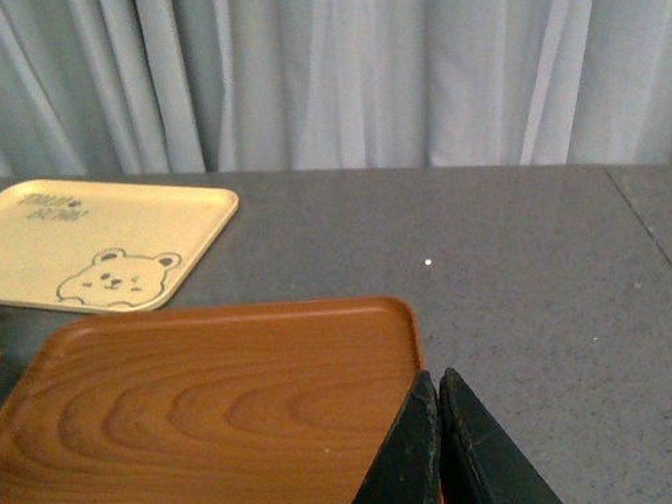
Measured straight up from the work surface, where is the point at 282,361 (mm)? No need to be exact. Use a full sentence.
Relative to the work surface, the height of the point at 282,361 is 0 millimetres.

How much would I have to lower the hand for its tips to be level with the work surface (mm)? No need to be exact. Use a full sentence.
To bring its tips level with the work surface, the hand must descend 227 millimetres.

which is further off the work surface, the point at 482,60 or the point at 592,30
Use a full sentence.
The one that's higher is the point at 592,30.

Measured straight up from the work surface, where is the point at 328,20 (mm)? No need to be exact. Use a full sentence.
Relative to the work surface, the height of the point at 328,20 is 191 millimetres.

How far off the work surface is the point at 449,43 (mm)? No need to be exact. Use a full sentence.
Measured up from the work surface, the point at 449,43 is at 165 millimetres.

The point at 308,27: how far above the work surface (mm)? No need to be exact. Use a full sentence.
The point at 308,27 is 185 millimetres above the work surface.

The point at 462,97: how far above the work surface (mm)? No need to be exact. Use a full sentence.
Relative to the work surface, the height of the point at 462,97 is 104 millimetres.

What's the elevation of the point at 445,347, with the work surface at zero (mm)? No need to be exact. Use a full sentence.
Relative to the work surface, the height of the point at 445,347 is 0 millimetres.

